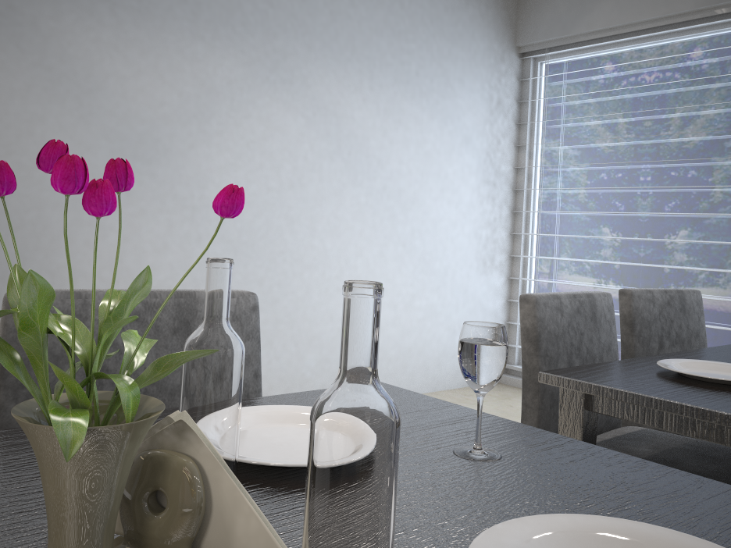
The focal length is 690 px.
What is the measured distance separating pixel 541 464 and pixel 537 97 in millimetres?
3915

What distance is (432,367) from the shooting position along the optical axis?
3975mm

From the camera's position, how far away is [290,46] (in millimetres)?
3171

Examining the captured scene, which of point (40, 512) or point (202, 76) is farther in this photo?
point (202, 76)

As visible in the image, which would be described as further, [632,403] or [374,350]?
[632,403]

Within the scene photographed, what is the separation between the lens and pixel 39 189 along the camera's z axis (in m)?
2.52

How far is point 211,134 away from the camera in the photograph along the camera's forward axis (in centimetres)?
295

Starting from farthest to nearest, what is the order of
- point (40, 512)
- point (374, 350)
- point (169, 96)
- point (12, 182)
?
1. point (169, 96)
2. point (40, 512)
3. point (12, 182)
4. point (374, 350)

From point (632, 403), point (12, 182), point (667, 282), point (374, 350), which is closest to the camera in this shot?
point (374, 350)

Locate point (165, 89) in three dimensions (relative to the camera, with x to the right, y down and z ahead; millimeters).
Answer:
(-823, -760, 2794)

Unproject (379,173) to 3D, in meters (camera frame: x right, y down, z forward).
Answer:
(0.07, -0.53, 3.60)

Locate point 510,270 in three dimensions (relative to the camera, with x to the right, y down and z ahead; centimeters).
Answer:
(92, -2, 439)

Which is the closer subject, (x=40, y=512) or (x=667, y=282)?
(x=40, y=512)

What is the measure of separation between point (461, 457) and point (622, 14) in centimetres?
364

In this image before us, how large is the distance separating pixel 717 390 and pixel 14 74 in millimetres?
2402

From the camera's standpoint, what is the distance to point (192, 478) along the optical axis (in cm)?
46

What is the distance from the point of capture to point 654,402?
111 centimetres

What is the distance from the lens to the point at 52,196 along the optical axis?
255 centimetres

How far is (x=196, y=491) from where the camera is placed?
456 millimetres

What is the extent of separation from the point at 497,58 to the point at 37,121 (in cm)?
273

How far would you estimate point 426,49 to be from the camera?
12.3 feet

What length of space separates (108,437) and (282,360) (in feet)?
9.59

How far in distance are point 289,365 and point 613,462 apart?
104 inches
